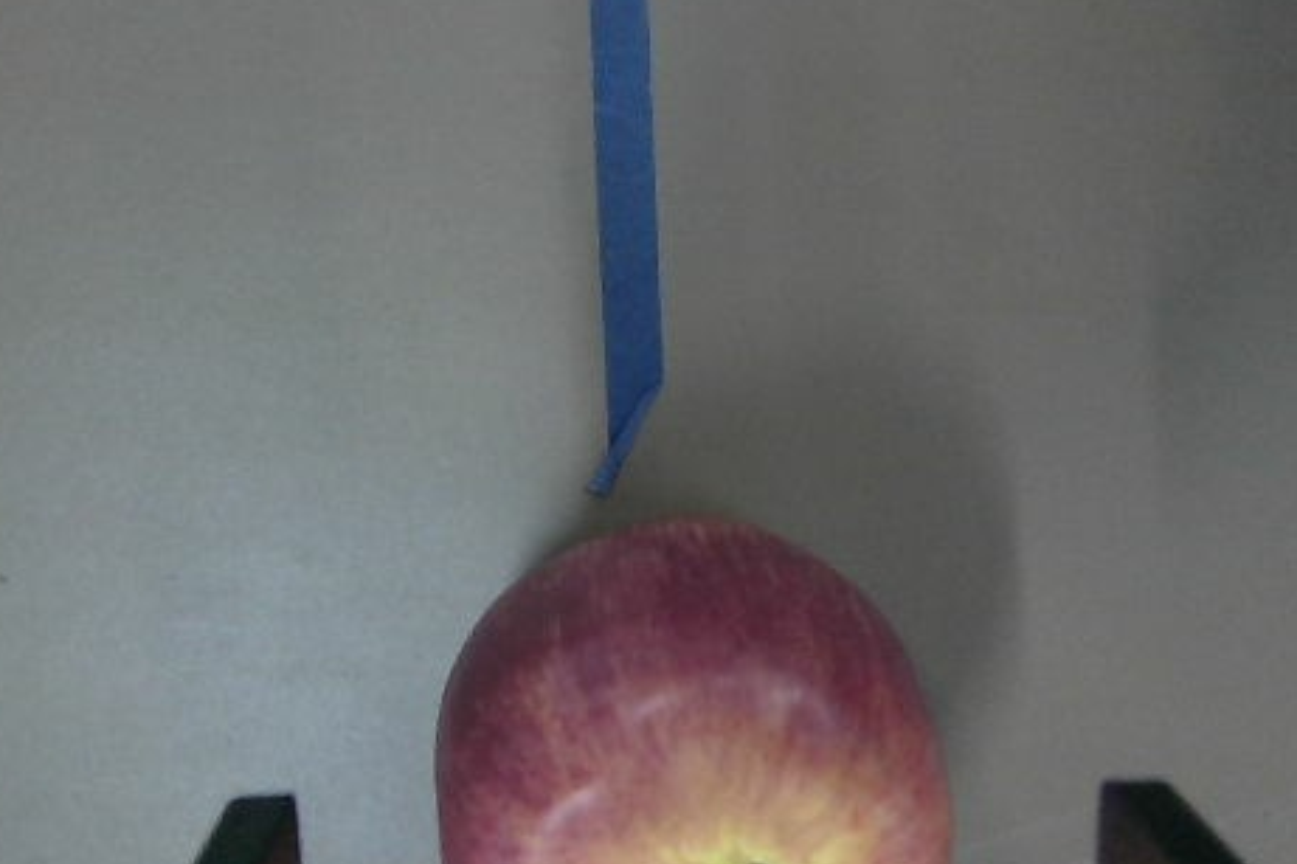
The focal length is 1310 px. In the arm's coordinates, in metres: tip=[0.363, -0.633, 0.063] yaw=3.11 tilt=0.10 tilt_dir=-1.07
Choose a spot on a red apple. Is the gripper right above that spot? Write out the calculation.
Red apple: at (696, 806)
Spot straight below the gripper: (690, 792)
Offset right in the picture ≈ 0.001 m
Offset up in the picture ≈ -0.002 m
Picture right, in the arm's axes = (cos(yaw), sin(yaw)) = (cos(3.11), sin(3.11)) = (-1.000, 0.032)
Picture up, in the arm's axes = (-sin(yaw), cos(yaw)) = (-0.032, -1.000)
Move = offset right × picture right + offset up × picture up = 0.001 × (-1.000, 0.032) + (-0.002) × (-0.032, -1.000) = (-0.001, 0.002) m
Goal = tip + move = (0.363, -0.633) + (-0.001, 0.002) = (0.362, -0.631) m
Distance to move = √((-0.001)² + 0.002²) = 0.002 m
Lined up (within 0.02 m)? 0.002 < 0.02, so yes
